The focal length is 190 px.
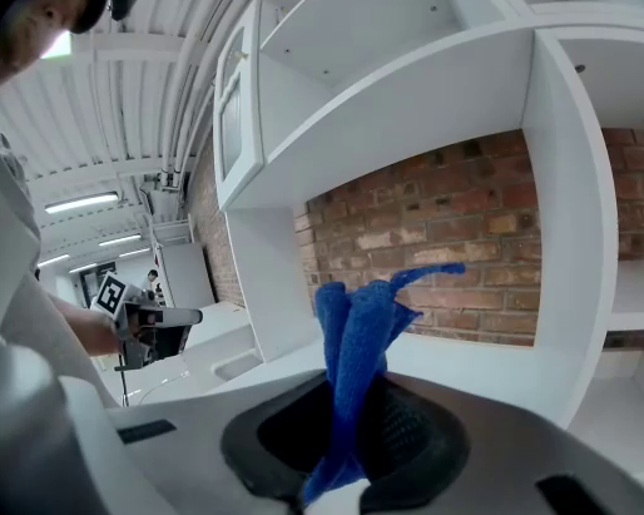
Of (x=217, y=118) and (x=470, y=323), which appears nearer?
(x=470, y=323)

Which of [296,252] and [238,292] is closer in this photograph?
[296,252]

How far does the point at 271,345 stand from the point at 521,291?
72.3 cm

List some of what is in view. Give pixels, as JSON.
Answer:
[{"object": "bunched blue cloth", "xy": [355, 317]}]

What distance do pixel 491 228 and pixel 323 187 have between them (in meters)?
0.432

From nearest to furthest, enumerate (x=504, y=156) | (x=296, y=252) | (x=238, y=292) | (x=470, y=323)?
(x=504, y=156) → (x=470, y=323) → (x=296, y=252) → (x=238, y=292)

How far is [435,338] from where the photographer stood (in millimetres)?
369

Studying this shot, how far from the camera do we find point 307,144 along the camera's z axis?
0.286m

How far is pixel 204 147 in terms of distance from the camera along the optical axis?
183.3cm

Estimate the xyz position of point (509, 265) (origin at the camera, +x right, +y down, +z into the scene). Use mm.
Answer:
(395, 8, 286)

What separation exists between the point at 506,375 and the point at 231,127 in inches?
34.40

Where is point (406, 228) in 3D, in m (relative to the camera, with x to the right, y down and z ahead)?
(0.219, -0.079, 0.461)

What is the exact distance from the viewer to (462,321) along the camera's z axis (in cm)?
37.5

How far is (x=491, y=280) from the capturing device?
1.042 ft

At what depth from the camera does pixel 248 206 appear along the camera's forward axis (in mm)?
570

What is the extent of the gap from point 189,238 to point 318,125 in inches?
129.10

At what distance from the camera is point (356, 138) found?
0.918 ft

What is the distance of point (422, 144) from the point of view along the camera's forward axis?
30.2cm
